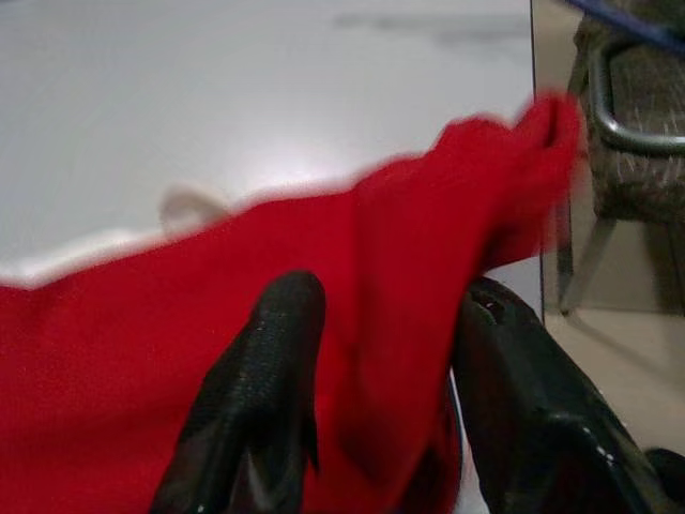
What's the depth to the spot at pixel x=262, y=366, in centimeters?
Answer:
Around 6.3 centimeters
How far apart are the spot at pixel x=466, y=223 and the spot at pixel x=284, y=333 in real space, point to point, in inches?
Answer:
Around 1.6 inches
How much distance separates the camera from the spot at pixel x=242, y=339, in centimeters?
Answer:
Around 6.9 centimeters
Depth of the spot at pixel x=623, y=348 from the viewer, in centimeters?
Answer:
Around 83.6 centimeters
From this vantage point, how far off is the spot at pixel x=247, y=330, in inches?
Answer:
Around 2.8 inches
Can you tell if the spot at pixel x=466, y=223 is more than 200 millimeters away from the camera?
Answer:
Nope
